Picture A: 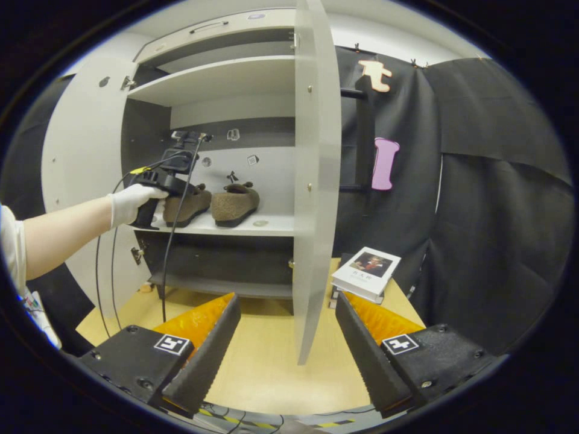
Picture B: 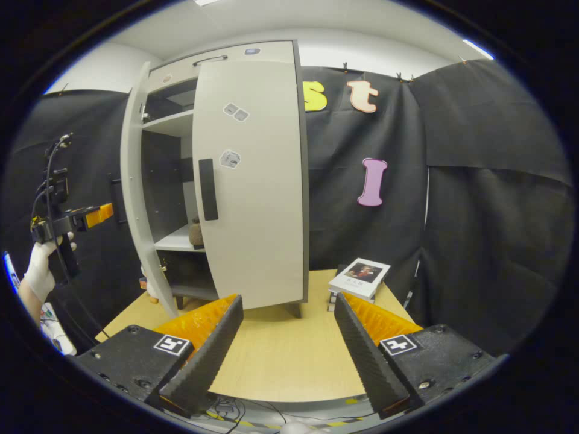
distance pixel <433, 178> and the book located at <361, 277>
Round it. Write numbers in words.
Seventy-six centimetres.

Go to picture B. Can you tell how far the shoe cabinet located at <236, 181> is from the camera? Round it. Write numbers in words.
Forty-two centimetres.

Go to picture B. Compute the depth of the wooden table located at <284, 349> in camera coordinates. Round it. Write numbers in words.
Forty-five centimetres.

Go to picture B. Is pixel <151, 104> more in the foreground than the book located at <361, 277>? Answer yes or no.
Yes.

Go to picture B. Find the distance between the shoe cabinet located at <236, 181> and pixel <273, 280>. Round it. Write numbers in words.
Thirty-one centimetres.

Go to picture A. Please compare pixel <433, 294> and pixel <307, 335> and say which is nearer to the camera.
Pixel <307, 335>.

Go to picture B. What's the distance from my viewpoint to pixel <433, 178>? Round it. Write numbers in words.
Eighty-four centimetres.

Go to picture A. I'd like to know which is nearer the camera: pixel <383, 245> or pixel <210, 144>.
Pixel <210, 144>.

